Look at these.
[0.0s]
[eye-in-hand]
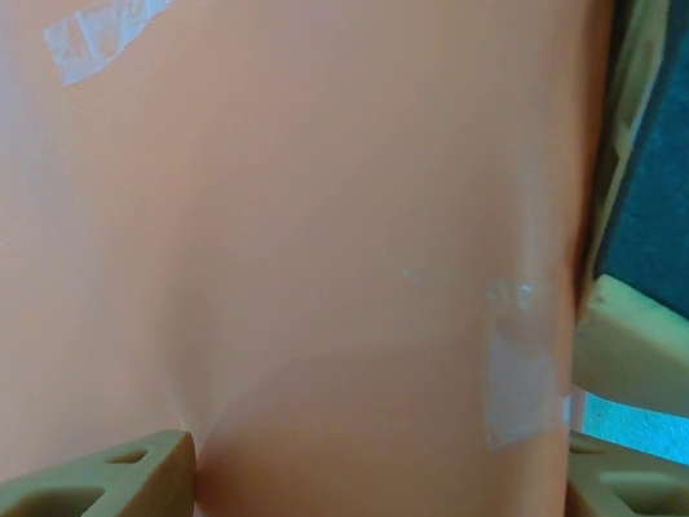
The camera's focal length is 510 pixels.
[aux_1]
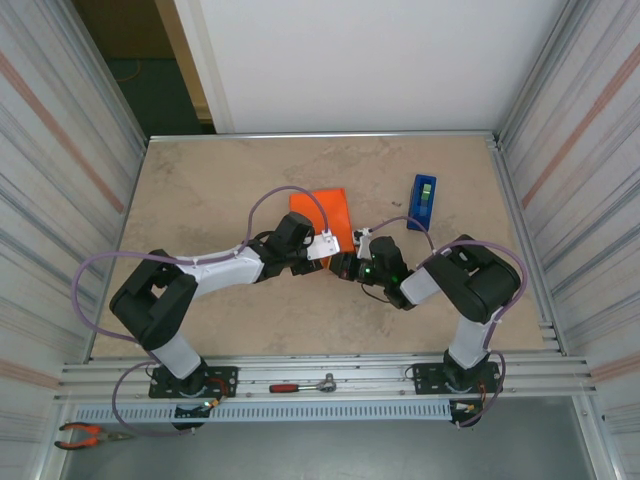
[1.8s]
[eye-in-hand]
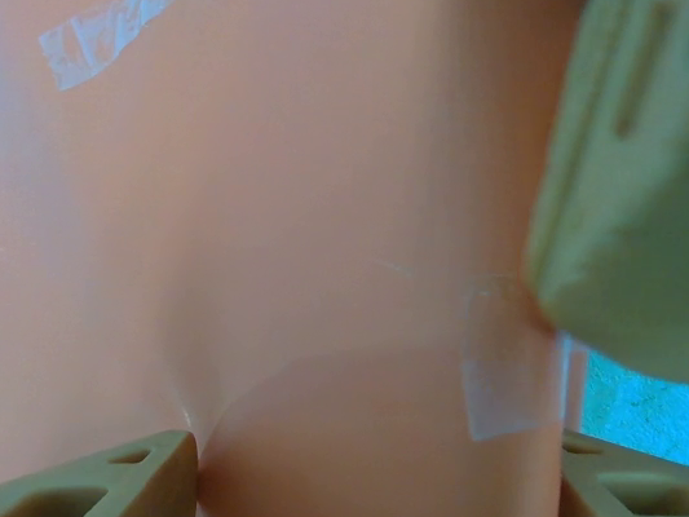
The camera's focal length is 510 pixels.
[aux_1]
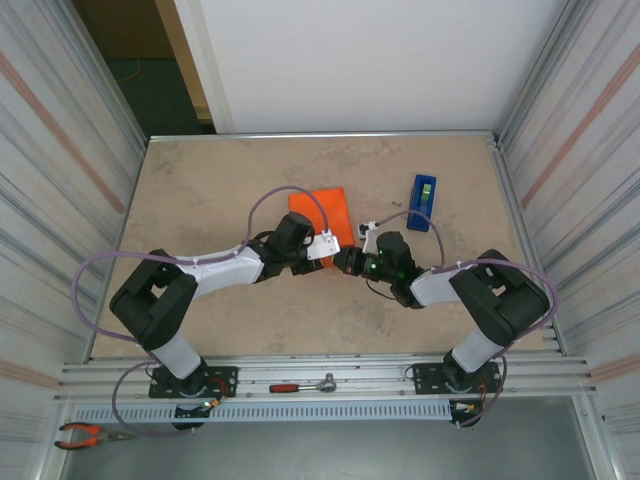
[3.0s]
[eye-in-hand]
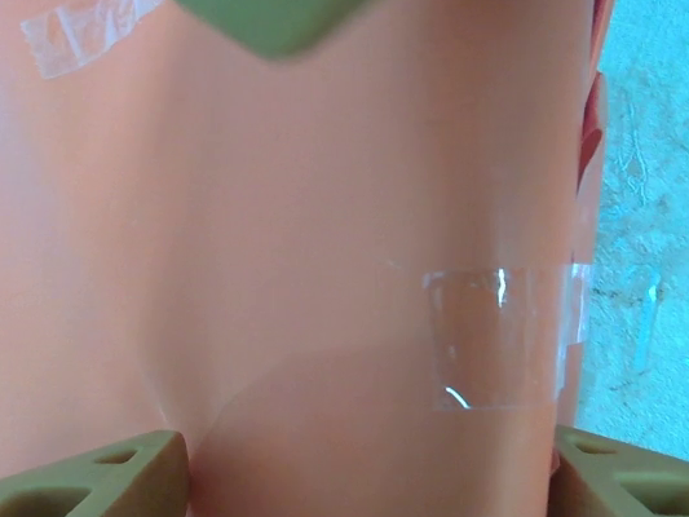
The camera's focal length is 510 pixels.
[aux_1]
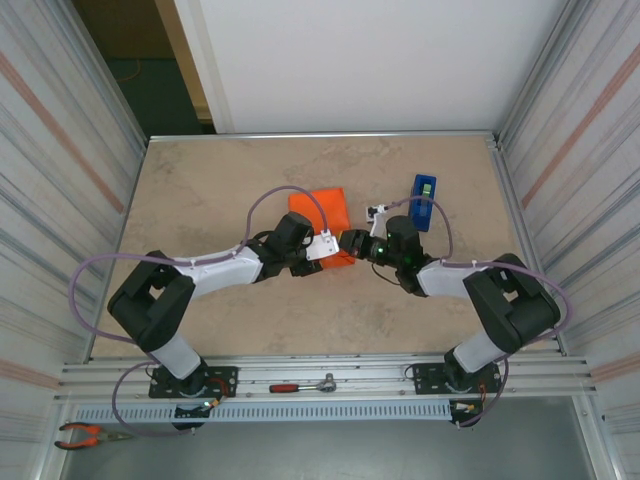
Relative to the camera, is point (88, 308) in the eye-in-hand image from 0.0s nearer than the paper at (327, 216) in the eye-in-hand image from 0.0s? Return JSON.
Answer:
{"answer": false}
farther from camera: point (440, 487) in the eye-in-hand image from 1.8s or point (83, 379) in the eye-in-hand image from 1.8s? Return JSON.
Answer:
{"answer": "point (83, 379) in the eye-in-hand image from 1.8s"}
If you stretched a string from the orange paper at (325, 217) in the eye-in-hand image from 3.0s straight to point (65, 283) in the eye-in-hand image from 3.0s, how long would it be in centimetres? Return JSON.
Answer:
{"answer_cm": 6.9}
